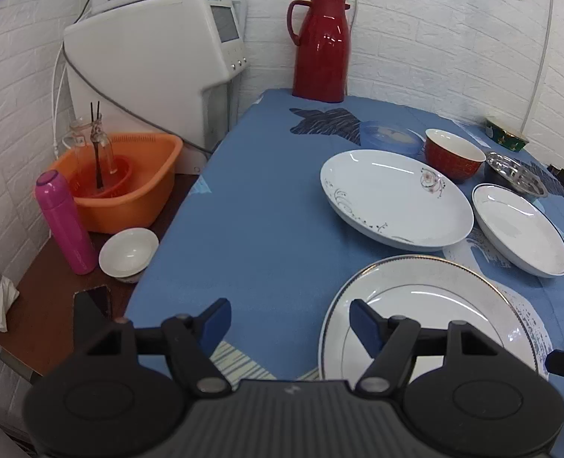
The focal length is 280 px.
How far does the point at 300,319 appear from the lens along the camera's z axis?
0.20 m

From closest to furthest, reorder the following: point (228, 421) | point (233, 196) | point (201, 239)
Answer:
point (228, 421), point (201, 239), point (233, 196)

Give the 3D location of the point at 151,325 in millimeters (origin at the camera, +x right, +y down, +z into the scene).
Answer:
(-99, 72, 185)

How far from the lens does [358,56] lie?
0.65m

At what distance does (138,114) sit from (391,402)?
713 mm

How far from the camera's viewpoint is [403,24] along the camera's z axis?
0.56 metres

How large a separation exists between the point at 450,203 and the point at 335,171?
14.8 cm

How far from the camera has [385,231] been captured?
0.27 m

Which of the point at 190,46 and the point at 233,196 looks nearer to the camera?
the point at 233,196

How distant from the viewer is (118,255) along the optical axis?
0.42 m

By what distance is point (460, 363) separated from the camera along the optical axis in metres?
0.06

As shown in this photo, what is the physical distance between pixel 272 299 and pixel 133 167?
23.45 inches

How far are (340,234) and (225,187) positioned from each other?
0.477ft

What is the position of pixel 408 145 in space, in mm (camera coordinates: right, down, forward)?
(181, -122, 361)

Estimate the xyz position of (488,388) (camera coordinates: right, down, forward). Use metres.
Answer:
(0.050, 0.039, 0.046)

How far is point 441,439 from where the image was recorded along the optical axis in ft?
0.12

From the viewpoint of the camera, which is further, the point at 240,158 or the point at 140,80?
the point at 140,80

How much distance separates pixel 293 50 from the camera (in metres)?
0.66

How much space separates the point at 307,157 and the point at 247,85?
491mm

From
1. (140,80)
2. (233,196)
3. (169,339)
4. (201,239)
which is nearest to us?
(169,339)

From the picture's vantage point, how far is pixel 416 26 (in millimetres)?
555

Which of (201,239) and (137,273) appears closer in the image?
(201,239)

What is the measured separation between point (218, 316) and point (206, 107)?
0.59m
